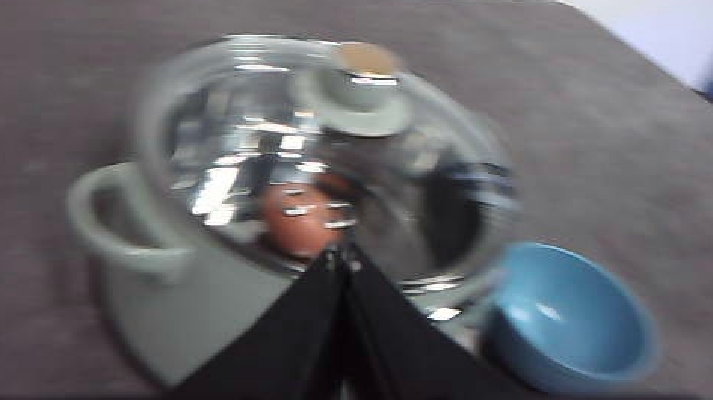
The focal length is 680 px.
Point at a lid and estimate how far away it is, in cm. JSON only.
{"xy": [305, 165], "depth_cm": 51.1}
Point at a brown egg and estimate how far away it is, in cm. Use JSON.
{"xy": [305, 218], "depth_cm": 43.9}
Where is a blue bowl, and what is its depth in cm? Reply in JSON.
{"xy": [567, 326], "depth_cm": 51.5}
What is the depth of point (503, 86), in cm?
86.7
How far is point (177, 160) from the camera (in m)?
0.43
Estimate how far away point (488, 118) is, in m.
0.79
